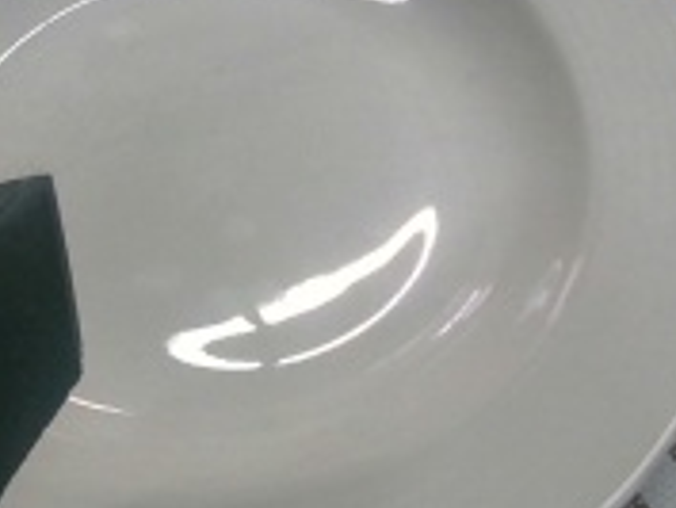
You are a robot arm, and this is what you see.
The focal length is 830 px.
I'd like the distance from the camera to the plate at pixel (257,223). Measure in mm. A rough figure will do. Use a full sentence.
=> The distance between the camera and the plate at pixel (257,223) comes out to 184 mm.
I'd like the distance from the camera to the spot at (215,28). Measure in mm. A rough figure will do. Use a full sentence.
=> The distance between the camera and the spot at (215,28) comes out to 206 mm.
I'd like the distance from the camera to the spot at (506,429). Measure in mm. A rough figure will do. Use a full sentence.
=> The distance between the camera and the spot at (506,429) comes out to 145 mm.
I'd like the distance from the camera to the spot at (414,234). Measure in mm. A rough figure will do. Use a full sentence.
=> The distance between the camera and the spot at (414,234) comes out to 185 mm.
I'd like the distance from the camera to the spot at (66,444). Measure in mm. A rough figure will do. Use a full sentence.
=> The distance between the camera and the spot at (66,444) comes out to 156 mm.
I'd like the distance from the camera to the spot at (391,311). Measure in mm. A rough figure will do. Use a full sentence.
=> The distance between the camera and the spot at (391,311) comes out to 176 mm.
